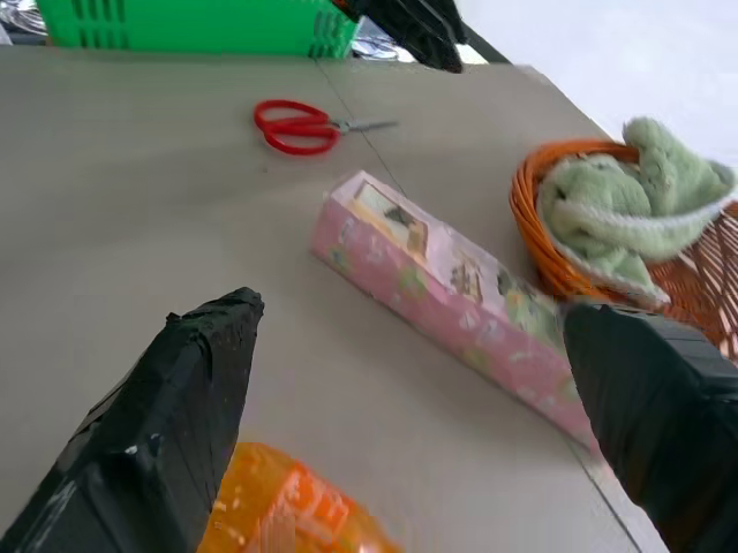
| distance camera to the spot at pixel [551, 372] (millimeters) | 308 |
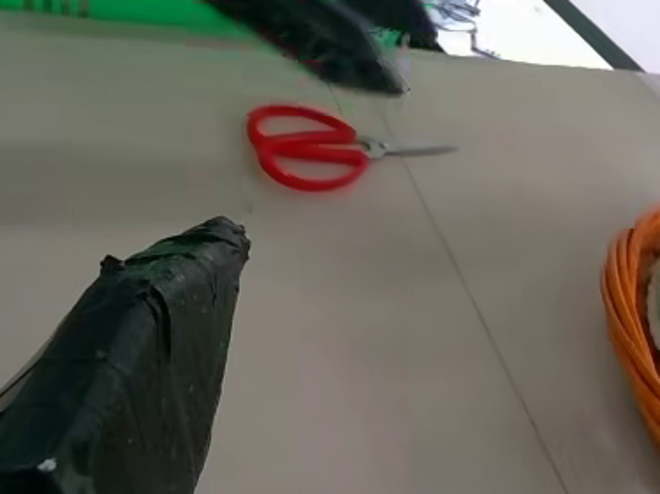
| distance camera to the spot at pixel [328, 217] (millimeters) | 447 |
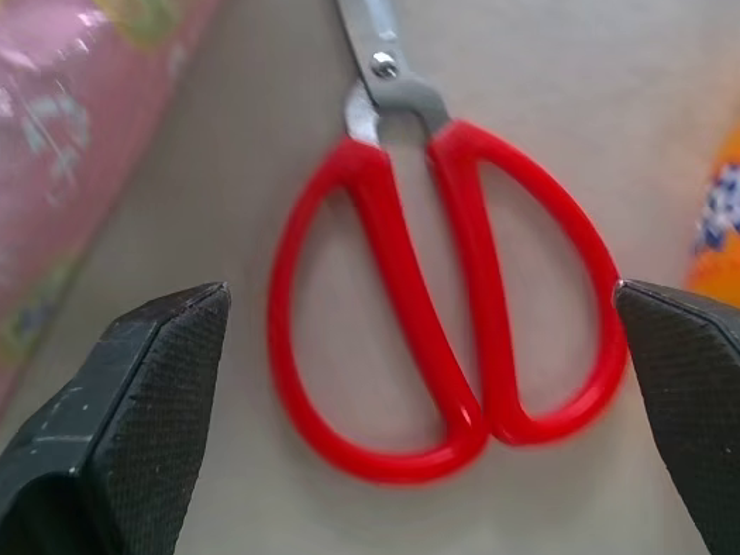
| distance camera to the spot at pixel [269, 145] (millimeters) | 135 |
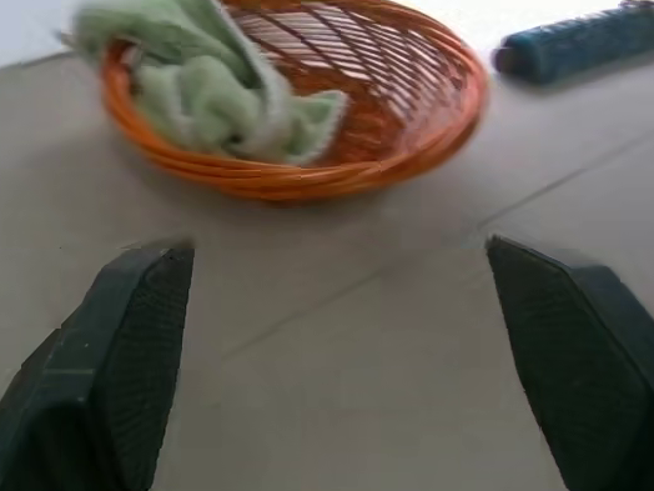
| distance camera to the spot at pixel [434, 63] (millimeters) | 368 |
